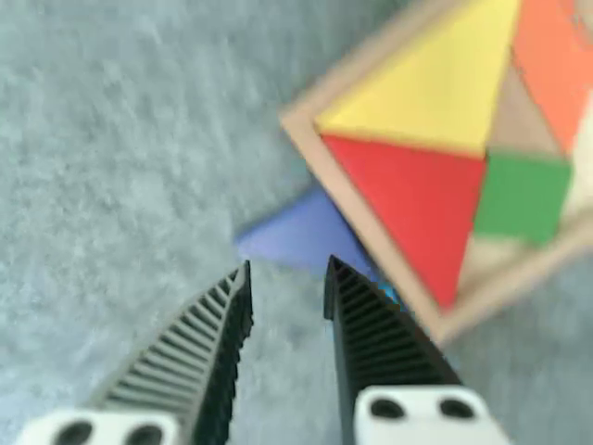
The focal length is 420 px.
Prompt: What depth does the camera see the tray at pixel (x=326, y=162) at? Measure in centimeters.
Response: Somewhere near 16.8 centimeters.

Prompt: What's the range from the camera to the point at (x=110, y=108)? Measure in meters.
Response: 0.169 meters.

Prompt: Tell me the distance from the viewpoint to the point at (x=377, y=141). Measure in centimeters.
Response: The point at (x=377, y=141) sits about 16.5 centimeters away.

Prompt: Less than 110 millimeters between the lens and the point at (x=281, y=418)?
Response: No.

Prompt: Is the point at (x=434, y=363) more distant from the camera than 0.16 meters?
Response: No.

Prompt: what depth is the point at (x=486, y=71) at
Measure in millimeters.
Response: Roughly 160 millimeters.

